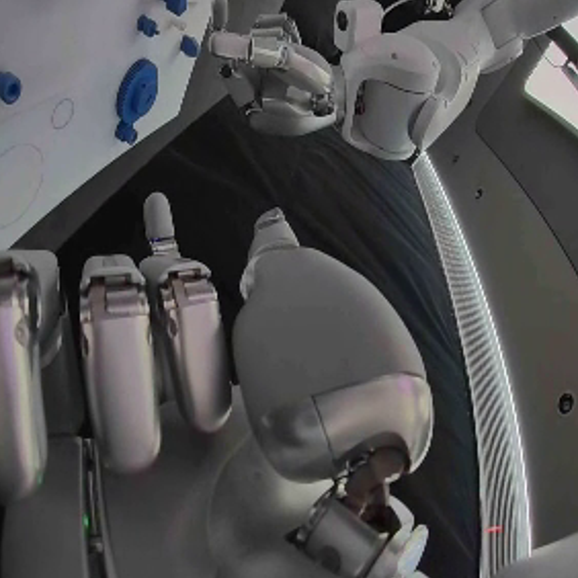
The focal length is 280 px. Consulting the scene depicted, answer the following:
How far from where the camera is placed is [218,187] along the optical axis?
37.24 inches

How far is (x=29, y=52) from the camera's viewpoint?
79 millimetres

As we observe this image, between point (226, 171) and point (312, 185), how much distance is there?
0.51 meters

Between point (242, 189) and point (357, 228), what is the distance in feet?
2.32

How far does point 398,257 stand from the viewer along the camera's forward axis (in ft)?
5.41

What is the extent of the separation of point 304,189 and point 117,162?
109.0 centimetres

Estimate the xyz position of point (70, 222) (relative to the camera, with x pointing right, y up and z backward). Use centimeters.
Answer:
(-23.5, 5.1, -23.4)

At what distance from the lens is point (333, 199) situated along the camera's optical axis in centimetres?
142.4

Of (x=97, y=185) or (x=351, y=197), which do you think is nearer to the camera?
(x=97, y=185)

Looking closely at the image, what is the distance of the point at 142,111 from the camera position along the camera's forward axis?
0.23 m

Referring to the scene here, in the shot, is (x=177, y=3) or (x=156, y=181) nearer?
(x=177, y=3)

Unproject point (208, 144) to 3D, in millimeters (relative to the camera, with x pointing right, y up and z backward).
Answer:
(-315, 459, -997)

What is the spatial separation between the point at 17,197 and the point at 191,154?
2.863ft

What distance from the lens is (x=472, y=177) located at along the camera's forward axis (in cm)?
212.3

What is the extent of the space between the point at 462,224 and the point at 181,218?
87.83 inches

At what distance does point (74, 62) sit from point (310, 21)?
1351 mm

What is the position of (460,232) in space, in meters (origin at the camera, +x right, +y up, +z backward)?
(1.388, 0.304, -2.017)

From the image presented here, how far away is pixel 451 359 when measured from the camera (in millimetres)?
1555

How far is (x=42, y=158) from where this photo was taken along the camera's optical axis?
0.474ft

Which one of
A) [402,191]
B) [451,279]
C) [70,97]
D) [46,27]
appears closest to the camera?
[46,27]

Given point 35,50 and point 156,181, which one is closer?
point 35,50

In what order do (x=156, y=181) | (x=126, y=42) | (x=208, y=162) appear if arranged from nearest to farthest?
1. (x=126, y=42)
2. (x=156, y=181)
3. (x=208, y=162)

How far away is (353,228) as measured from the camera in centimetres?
143.9
